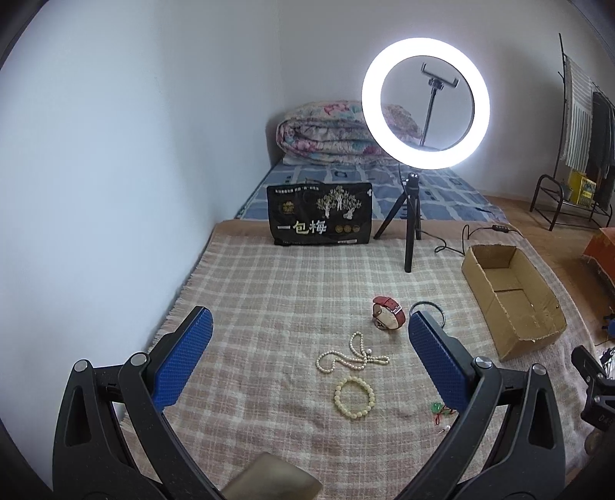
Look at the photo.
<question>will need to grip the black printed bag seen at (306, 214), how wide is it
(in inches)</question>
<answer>5.5 inches</answer>
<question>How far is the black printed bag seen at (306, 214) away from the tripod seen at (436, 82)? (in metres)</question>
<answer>0.391 metres</answer>
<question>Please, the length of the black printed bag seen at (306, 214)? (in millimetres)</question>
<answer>234 millimetres</answer>
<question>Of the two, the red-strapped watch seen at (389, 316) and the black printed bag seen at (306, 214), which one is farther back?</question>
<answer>The black printed bag</answer>
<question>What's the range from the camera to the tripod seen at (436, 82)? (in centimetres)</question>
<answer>29.7 centimetres</answer>
